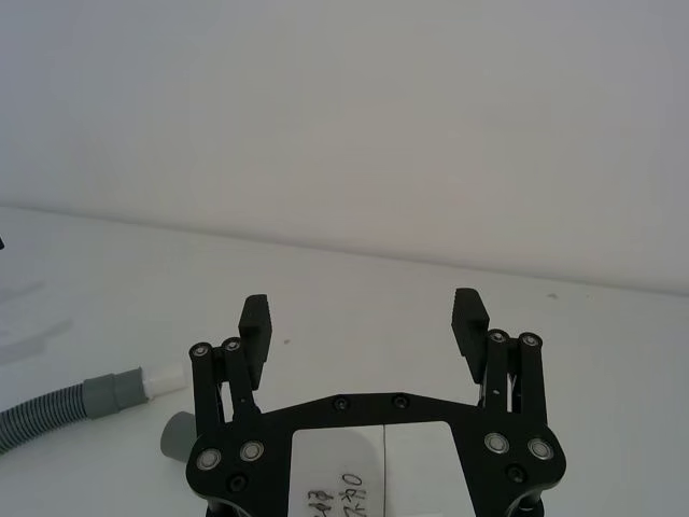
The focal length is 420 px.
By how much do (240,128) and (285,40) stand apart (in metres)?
0.103

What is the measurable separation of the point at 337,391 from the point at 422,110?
0.252m

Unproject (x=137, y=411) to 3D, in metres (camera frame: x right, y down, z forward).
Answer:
(-0.150, 0.111, 0.301)

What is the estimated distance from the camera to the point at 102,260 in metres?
0.451

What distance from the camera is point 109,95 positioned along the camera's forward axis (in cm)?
45.8

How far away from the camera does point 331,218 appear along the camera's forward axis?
46.9 centimetres

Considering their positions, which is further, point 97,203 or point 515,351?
point 97,203

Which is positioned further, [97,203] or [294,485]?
[97,203]

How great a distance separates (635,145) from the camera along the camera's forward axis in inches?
13.98

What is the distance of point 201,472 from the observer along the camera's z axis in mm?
103

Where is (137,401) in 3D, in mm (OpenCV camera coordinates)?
(-147, 100, 294)

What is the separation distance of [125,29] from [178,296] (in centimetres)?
26.8

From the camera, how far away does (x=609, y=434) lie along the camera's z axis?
0.993 ft

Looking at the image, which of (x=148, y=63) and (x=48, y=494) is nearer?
(x=48, y=494)

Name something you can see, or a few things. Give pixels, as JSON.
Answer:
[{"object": "white label", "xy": [355, 473]}]

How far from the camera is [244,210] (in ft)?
1.618

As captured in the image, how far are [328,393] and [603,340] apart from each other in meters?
0.255

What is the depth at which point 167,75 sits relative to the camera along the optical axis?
0.428 m
